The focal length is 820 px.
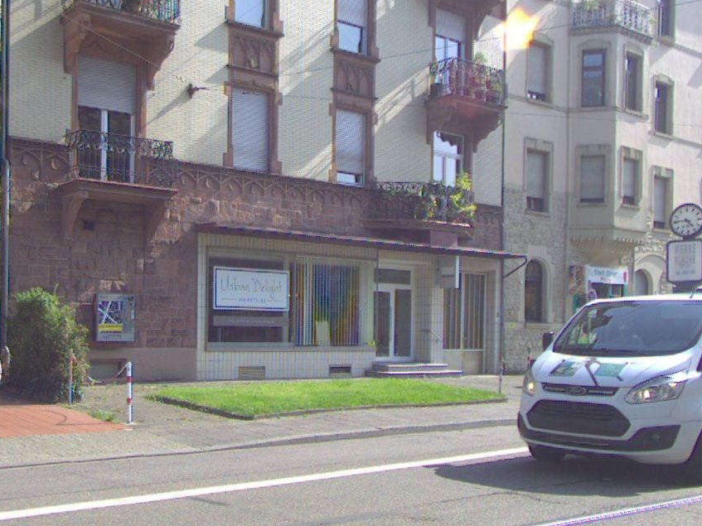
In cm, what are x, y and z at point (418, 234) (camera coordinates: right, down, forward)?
(180, -72, 2390)

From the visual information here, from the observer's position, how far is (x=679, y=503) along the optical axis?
768 centimetres

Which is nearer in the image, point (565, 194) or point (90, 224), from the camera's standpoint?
point (90, 224)

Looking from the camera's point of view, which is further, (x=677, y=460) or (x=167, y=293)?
(x=167, y=293)

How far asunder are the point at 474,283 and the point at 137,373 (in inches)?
496

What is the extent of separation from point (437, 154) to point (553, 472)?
17.6 meters

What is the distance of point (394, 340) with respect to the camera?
25790 millimetres

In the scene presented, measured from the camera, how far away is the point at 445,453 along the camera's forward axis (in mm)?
10303

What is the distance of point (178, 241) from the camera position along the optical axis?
19148mm

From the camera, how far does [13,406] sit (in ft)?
40.4

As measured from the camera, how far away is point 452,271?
24.8m

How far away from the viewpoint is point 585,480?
878 cm

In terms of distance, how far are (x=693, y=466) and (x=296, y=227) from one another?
13.3 m

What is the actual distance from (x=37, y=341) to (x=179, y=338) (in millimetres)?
5045

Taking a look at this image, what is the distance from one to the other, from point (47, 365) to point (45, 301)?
132 cm

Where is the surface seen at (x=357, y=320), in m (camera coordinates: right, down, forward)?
(0.12, 1.57, 23.58)

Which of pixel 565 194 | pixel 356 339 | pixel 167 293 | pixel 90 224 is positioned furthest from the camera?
pixel 565 194

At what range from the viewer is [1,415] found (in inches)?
447

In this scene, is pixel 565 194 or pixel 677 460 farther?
pixel 565 194

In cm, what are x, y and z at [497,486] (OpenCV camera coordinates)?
(136, 207, 811)

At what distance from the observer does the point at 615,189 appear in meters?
30.4

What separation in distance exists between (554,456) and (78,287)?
434 inches

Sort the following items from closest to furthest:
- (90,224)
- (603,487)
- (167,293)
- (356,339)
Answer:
(603,487)
(90,224)
(167,293)
(356,339)
